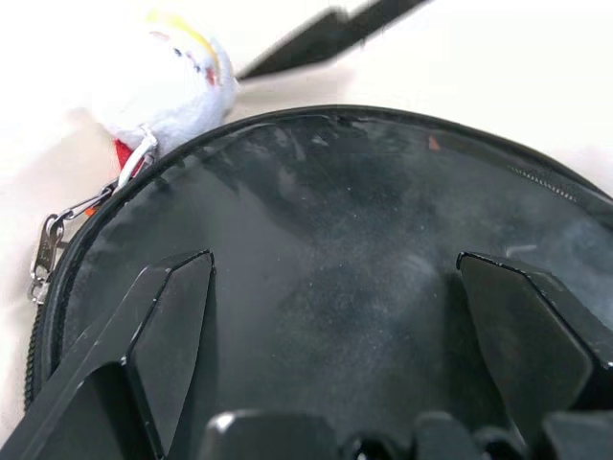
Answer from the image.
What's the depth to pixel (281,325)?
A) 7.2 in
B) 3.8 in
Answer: B
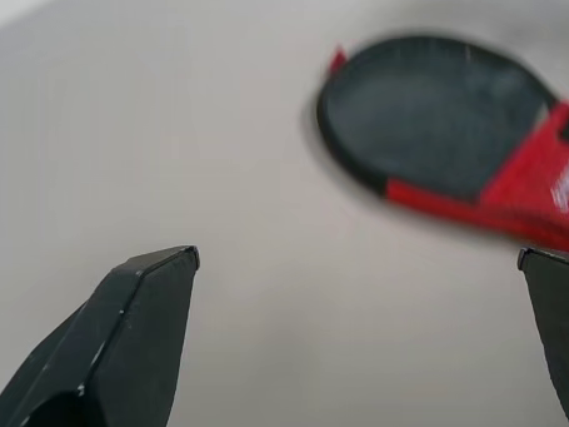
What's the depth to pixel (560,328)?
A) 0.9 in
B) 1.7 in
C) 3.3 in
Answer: C
